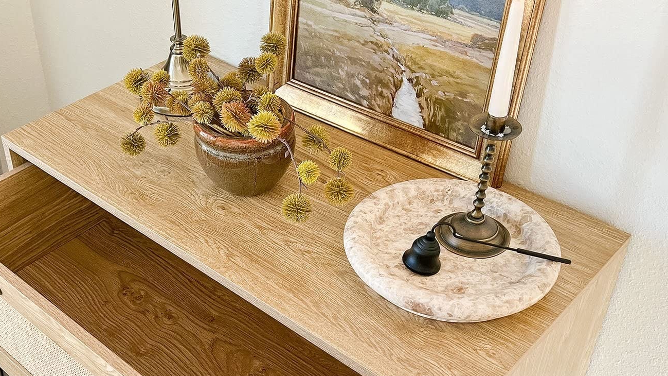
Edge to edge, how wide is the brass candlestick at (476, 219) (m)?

0.088 m

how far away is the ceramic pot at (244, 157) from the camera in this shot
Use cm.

170.1 cm

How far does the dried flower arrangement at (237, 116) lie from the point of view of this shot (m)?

1.655 m

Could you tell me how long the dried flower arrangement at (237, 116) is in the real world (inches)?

13.8 in

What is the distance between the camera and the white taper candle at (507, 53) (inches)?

57.7 in

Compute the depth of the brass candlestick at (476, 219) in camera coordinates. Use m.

1.620 m

